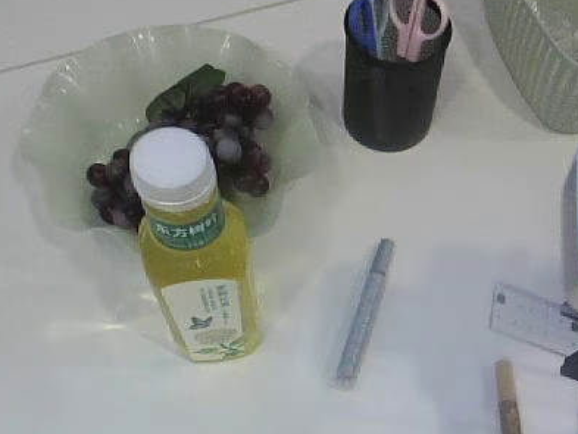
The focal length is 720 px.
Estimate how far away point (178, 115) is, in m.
0.575
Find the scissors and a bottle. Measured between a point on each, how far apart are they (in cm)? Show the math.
Scissors: pixel (412, 36), depth ≈ 55.9 cm
Bottle: pixel (194, 234), depth ≈ 39.2 cm
Difference in the image plane ≈ 21.0 cm
Depth difference = 55.9 - 39.2 = 16.7 cm
Straight-line distance = √(difference in the image plane² + depth difference²) = √(21.0² + 16.7²) = 26.8 cm
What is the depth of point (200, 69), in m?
0.594
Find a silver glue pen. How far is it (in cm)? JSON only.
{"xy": [361, 330], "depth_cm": 53.9}
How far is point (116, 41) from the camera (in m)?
0.574
